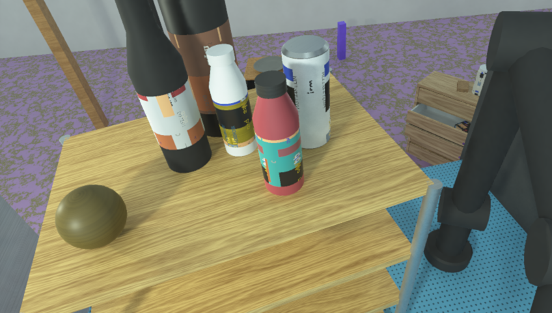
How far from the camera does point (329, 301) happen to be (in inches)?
22.68

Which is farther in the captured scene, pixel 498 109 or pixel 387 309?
pixel 387 309

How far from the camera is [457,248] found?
711 millimetres

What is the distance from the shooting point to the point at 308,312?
22.30 inches

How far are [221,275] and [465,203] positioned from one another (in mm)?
440

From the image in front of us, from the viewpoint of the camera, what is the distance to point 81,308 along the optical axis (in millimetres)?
341

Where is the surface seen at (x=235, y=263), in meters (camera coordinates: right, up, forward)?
(-0.058, -0.151, 0.497)

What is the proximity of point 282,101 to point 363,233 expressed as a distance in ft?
0.884

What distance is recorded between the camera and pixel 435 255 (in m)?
0.736

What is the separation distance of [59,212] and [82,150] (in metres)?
0.199

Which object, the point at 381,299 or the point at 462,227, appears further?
the point at 462,227

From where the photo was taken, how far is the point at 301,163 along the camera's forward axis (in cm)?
39.1

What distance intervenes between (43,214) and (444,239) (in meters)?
2.440

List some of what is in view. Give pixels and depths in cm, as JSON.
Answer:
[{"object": "bottle", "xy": [231, 101], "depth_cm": 40.7}, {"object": "can", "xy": [309, 87], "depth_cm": 39.2}, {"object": "ball", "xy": [90, 216], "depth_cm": 33.7}]

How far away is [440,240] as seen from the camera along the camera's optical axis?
728mm

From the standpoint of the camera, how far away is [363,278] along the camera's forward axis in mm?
599

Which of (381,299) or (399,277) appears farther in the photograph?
(399,277)

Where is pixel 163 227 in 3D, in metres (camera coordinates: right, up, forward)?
(-0.124, -0.078, 0.389)
